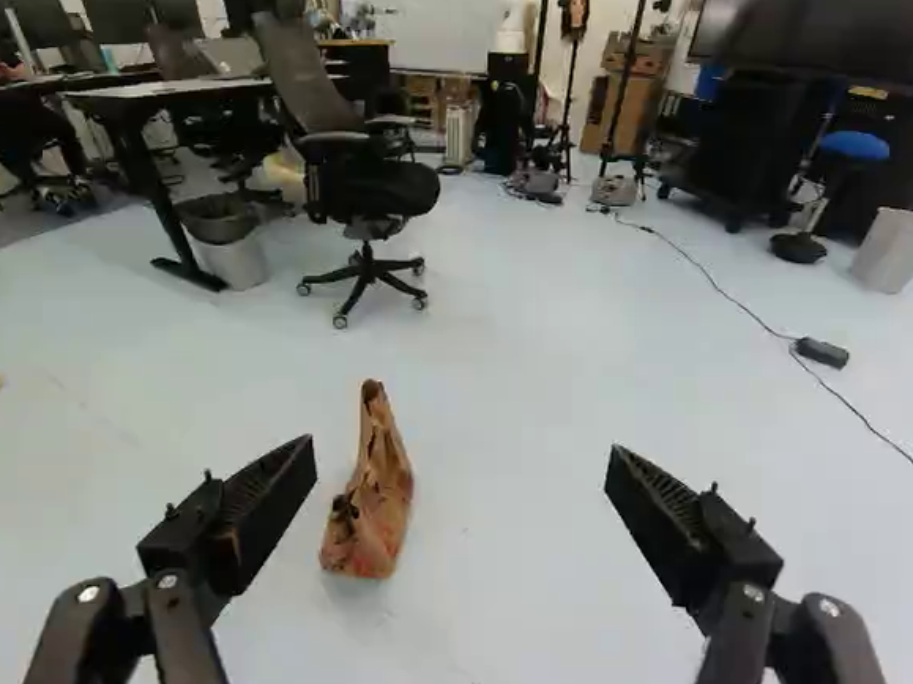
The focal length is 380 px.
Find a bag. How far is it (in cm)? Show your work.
Pixel: (368, 524)
Endpoints: (354, 576), (393, 417)
Size in the image = sqrt((393 - 354)**2 + (576 - 417)**2) = 164 px
True size ~ 39.4 cm
Depth = focal length * true size / size in the image = 380 * 39.4 / 164 = 91.3 cm
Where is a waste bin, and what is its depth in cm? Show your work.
Pixel: (219, 221)
Endpoints: (208, 196), (253, 286)
Size in the image = sqrt((253 - 208)**2 + (286 - 196)**2) = 101 px
True size ~ 49.6 cm
Depth = focal length * true size / size in the image = 380 * 49.6 / 101 = 186.6 cm
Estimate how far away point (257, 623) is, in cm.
85.4
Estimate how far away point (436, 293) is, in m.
1.991
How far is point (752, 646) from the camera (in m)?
0.090
